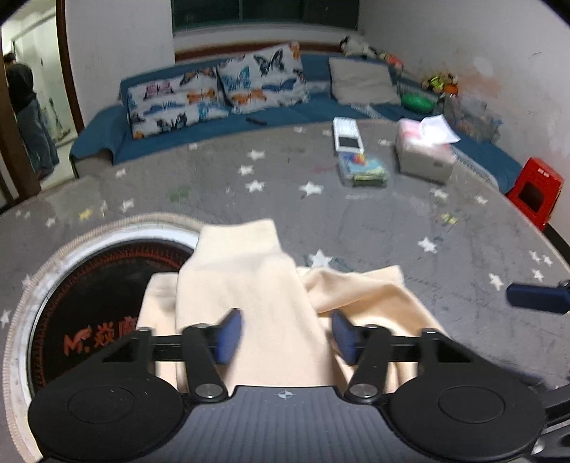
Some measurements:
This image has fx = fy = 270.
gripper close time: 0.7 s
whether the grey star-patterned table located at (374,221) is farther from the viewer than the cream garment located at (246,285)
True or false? true
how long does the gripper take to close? The gripper close time is 0.7 s.
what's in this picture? A wrist or gripper camera view of a cream cloth lying on a grey star-patterned surface with a few small items further back, and a blue sofa with cushions behind it.
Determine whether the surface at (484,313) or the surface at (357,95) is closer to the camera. the surface at (484,313)
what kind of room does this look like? It looks like an indoor living area with a blue sofa against a pale wall.
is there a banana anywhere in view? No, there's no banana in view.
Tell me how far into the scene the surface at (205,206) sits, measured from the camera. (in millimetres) about 302 mm
